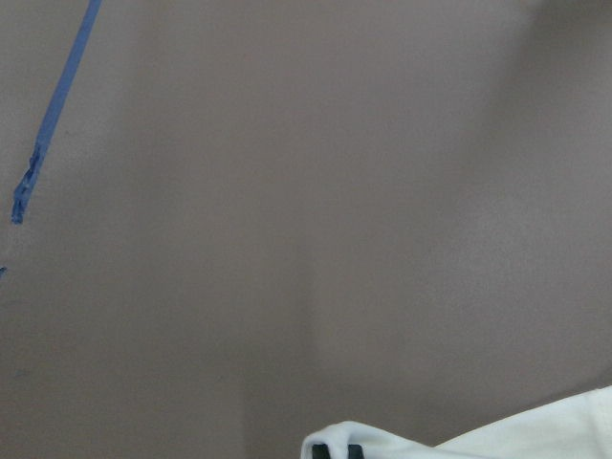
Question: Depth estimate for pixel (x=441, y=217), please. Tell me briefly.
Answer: Estimated at 10.4 inches.

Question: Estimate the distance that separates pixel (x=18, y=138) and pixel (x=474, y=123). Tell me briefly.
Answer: 11.7 inches or so.

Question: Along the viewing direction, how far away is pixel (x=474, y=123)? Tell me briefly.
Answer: 11.5 inches.

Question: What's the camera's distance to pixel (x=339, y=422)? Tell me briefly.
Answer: Depth: 8.6 inches.

